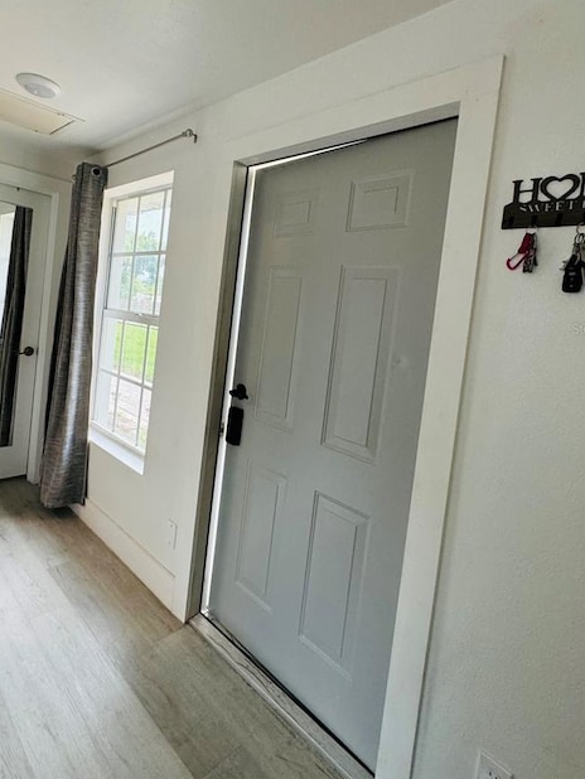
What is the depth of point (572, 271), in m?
0.919
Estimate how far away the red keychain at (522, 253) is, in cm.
98.3
